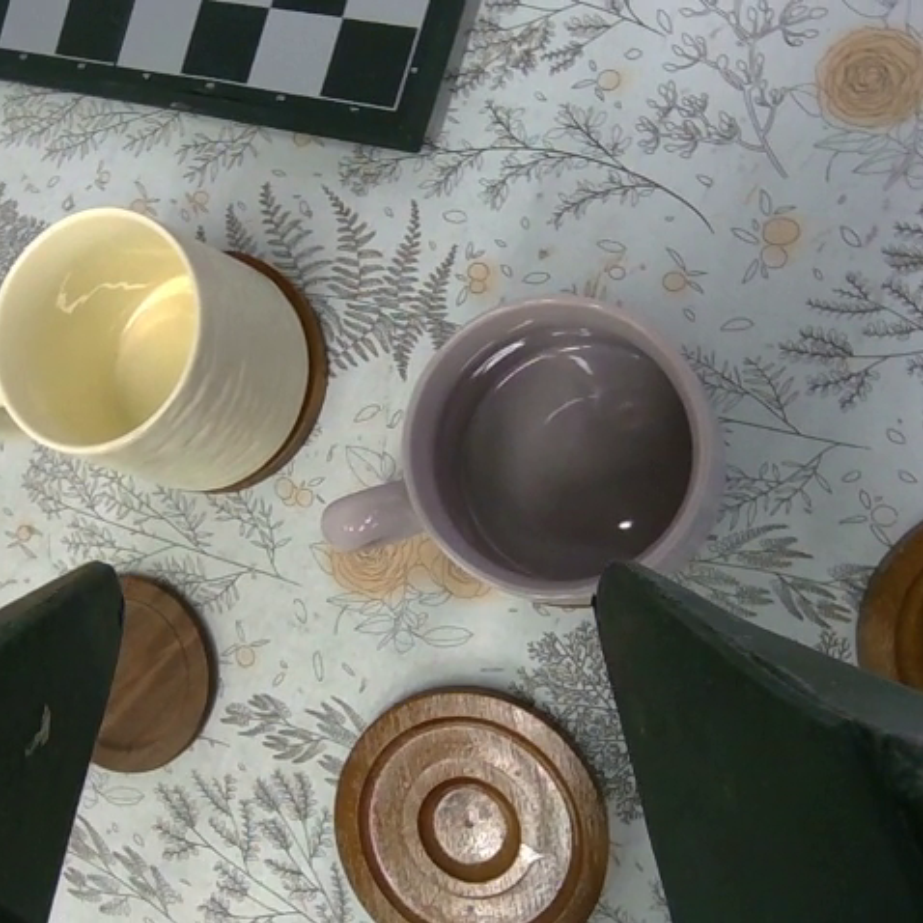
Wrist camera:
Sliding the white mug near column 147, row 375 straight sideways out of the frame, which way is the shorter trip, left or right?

left

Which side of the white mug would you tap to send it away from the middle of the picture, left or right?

right

